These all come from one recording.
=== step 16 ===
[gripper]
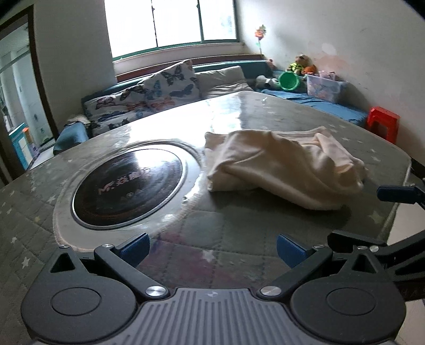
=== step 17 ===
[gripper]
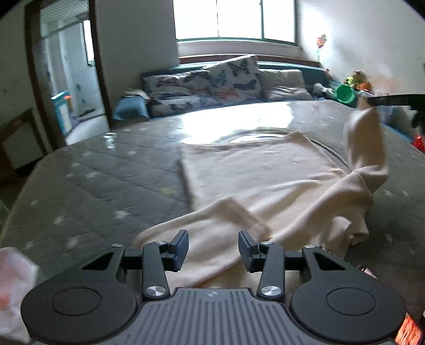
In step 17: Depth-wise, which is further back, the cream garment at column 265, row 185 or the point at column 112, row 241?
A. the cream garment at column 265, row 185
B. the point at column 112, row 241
A.

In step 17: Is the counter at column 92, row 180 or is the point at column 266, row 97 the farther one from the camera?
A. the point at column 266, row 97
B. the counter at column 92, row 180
A.

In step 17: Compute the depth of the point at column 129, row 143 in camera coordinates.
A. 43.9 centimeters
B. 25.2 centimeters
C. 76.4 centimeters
A.

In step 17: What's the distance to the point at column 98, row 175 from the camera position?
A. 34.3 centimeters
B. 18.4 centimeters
A.

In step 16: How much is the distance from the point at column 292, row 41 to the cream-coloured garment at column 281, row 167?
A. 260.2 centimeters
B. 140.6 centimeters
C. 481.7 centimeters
A.

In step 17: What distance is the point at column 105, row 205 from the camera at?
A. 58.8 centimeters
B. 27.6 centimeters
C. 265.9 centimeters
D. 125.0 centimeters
B.

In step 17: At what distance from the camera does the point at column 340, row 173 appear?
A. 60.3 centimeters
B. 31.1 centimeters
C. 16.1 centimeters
B.

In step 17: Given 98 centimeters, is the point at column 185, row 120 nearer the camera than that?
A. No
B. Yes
B.

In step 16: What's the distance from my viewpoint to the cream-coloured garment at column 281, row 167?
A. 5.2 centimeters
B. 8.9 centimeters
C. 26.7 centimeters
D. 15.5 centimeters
C.

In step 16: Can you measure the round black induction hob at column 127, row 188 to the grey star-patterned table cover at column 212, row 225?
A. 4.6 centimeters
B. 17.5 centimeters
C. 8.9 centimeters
B.

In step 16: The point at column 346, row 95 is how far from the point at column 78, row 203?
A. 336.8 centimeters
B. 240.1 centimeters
B.

